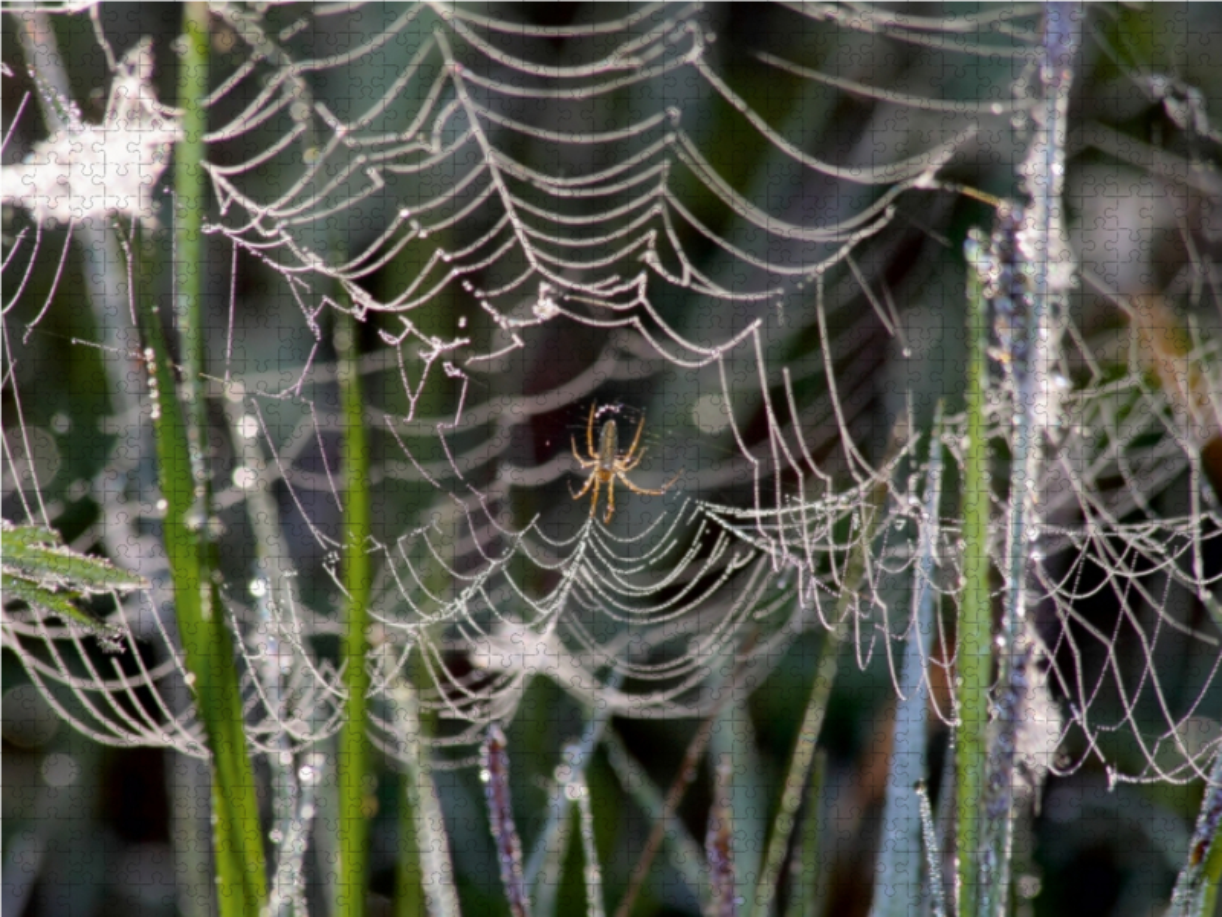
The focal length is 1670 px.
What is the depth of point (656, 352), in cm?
22.1
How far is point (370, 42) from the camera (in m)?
0.219
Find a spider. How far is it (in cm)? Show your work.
Location: (611, 465)
Opposite edges: (590, 405), (614, 511)
Size in the image = sqrt((614 - 590)**2 + (511 - 405)**2) = 109 px
Actual size ~ 1.4 cm
Distance = focal length * actual size / size in the image = 1670 * 1.4 / 109 = 21.4 cm
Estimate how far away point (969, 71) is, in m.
0.226
